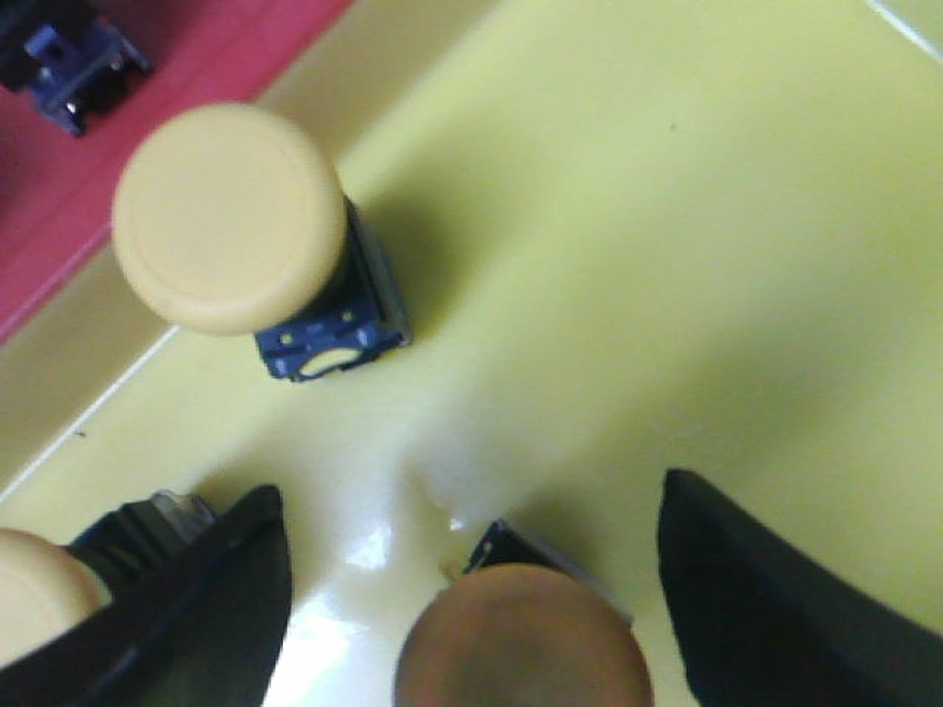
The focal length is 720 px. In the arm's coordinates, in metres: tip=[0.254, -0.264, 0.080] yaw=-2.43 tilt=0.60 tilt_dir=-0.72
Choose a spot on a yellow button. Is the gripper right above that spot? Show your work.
Yellow button: at (230, 224)
Where the gripper would land: (507, 526)
Error right in the image ~ -0.040 m
Error up in the image ~ 0.050 m
Image right, in the arm's axes = (cos(yaw), sin(yaw)) = (cos(-2.43), sin(-2.43)) = (-0.757, -0.653)
Image up, in the arm's axes = (-sin(yaw), cos(yaw)) = (0.653, -0.757)
Move = error right * image right + error up * image up = -0.040 * (-0.757, -0.653) + 0.050 * (0.653, -0.757) = (0.063, -0.012) m
New position = tip + move = (0.254, -0.264) + (0.063, -0.012) = (0.317, -0.276) m
Length of the move = sqrt(0.063**2 + (-0.012)**2) = 0.064 m
Lined up (within 0.02 m)? 0.064 >= 0.02, so no
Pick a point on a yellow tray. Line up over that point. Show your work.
Yellow tray: at (656, 214)
Where the gripper would land: (507, 526)
Error right in the image ~ 0.042 m
Error up in the image ~ 0.078 m
Image right, in the arm's axes = (cos(yaw), sin(yaw)) = (cos(-2.43), sin(-2.43)) = (-0.757, -0.653)
Image up, in the arm's axes = (-sin(yaw), cos(yaw)) = (0.653, -0.757)
Move = error right * image right + error up * image up = 0.042 * (-0.757, -0.653) + 0.078 * (0.653, -0.757) = (0.019, -0.086) m
New position = tip + move = (0.254, -0.264) + (0.019, -0.086) = (0.273, -0.350) m
Length of the move = sqrt(0.019**2 + (-0.086)**2) = 0.088 m
Lined up already (within 0.02 m)? 0.088 >= 0.02, so no
